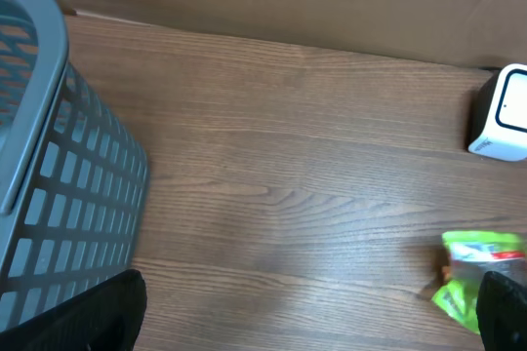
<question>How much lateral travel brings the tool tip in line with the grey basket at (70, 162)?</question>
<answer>Roughly 20.7 centimeters left for the grey basket at (70, 162).</answer>
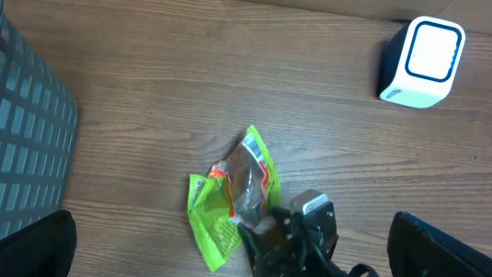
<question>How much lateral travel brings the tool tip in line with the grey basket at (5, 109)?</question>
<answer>Roughly 20.7 centimeters left for the grey basket at (5, 109).</answer>
